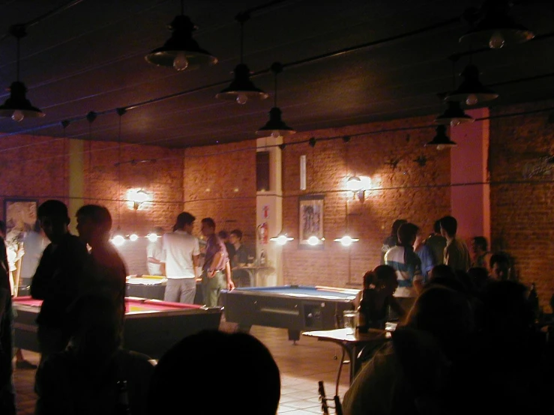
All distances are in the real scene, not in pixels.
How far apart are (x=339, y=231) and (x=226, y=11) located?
7084 mm

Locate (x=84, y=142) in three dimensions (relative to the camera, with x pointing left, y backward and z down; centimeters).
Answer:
(380, -1421, -128)

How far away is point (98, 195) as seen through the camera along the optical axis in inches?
568

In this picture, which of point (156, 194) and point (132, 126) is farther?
point (156, 194)

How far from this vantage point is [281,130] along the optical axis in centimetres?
712

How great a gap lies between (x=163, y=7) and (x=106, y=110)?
5123 millimetres

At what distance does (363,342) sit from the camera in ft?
16.2

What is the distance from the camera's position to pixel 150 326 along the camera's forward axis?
257 inches

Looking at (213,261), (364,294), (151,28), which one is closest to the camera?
(364,294)

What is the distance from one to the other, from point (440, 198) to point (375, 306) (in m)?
6.26

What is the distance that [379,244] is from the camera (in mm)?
12156

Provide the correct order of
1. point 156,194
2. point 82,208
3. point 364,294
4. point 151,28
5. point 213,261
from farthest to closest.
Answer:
point 156,194
point 213,261
point 151,28
point 364,294
point 82,208

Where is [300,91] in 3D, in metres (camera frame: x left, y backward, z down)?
(-0.31, -9.42, -1.52)

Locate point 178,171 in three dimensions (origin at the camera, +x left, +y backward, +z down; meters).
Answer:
(2.16, -15.71, -0.79)

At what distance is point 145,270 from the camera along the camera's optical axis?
14.9 m

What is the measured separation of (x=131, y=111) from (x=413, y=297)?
18.9 ft

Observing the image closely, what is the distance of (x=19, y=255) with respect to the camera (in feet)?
32.8

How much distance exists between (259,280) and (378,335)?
28.5 feet

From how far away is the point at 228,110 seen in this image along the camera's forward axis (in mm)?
10977

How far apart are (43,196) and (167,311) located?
781 centimetres

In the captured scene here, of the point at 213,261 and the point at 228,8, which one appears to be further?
the point at 213,261

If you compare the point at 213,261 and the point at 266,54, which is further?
the point at 213,261

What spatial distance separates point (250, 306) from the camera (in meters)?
9.33
